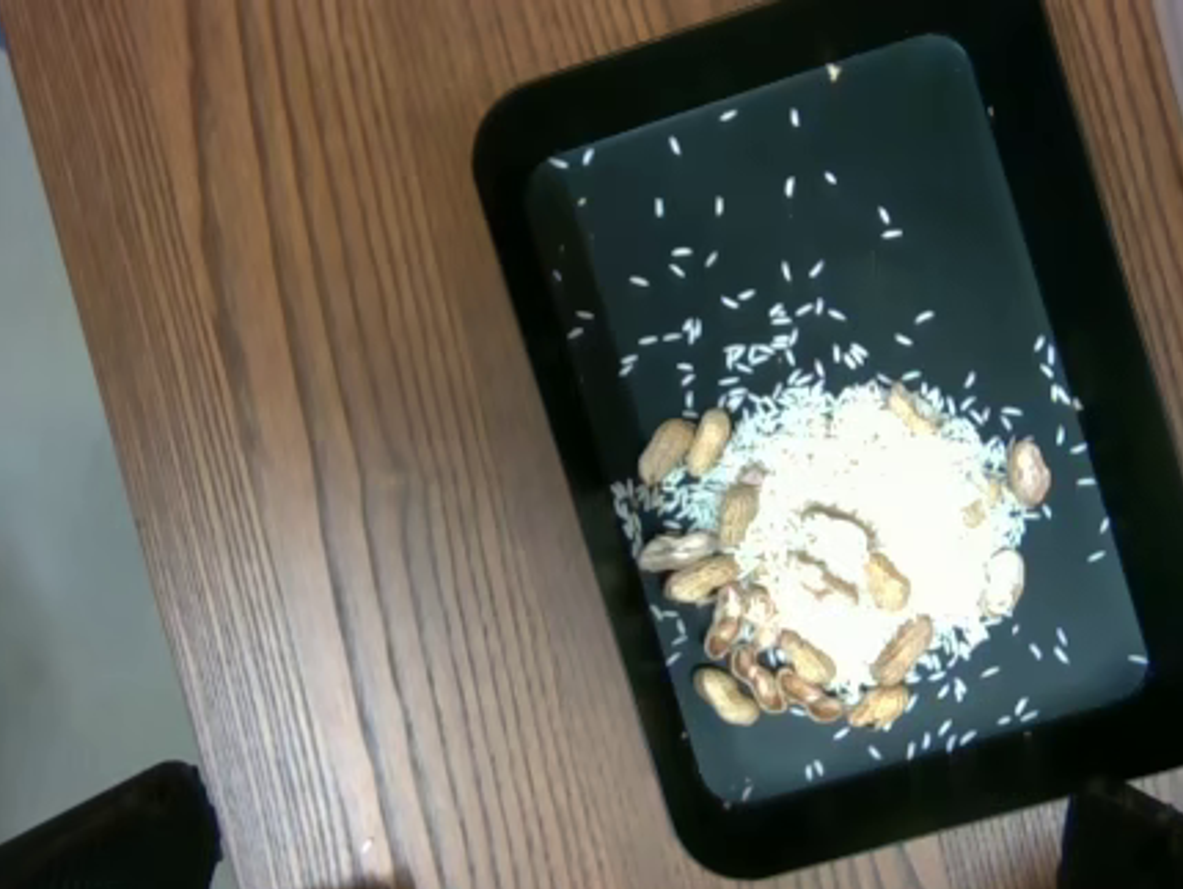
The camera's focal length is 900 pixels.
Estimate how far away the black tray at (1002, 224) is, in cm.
29.4
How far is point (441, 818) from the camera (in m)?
0.34
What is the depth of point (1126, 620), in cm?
31.7
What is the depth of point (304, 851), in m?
0.34
